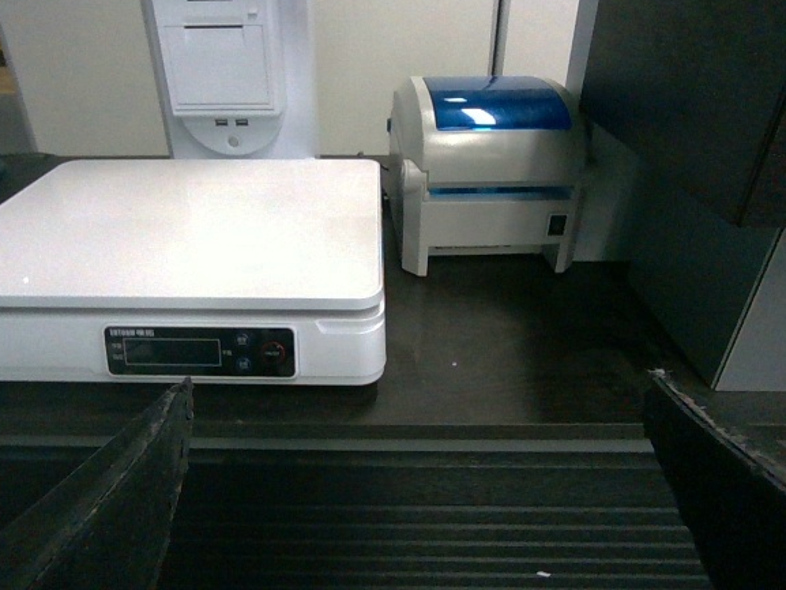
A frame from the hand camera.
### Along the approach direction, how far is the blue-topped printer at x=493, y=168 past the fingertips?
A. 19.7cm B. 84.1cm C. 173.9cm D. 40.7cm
D

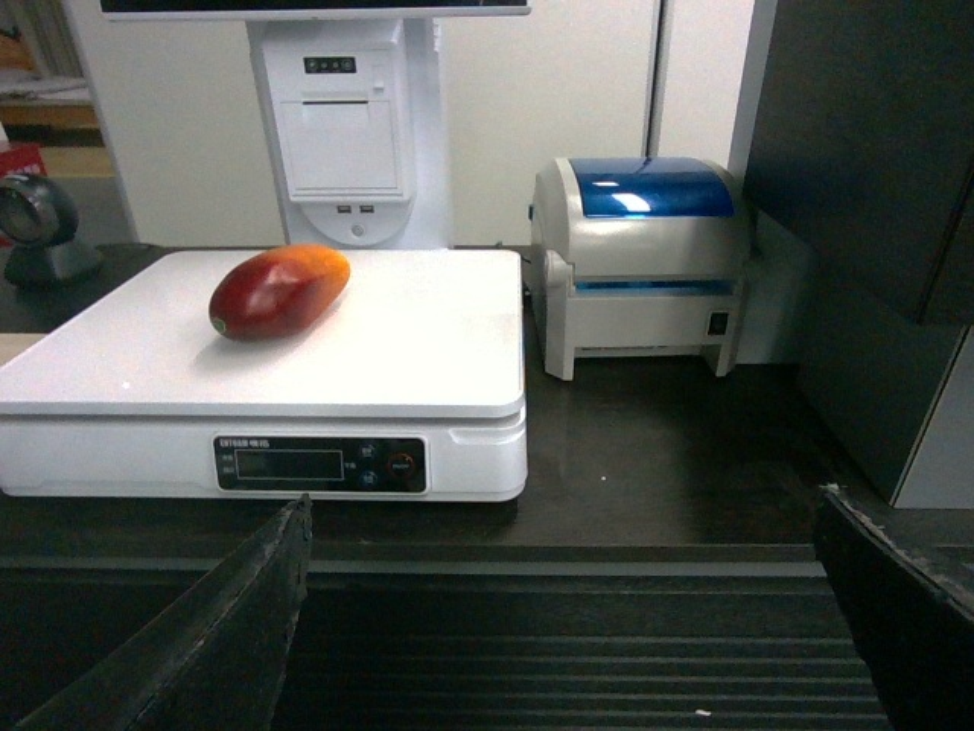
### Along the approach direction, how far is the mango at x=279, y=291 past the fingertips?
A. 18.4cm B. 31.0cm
B

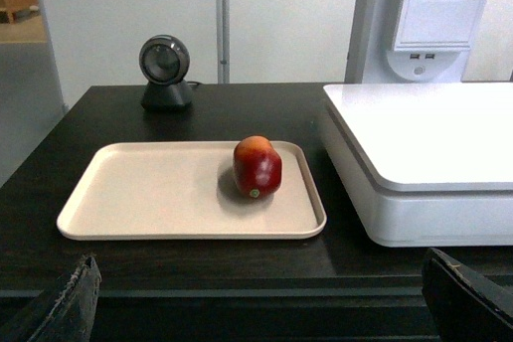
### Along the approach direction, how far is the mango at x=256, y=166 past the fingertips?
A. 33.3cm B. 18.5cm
A

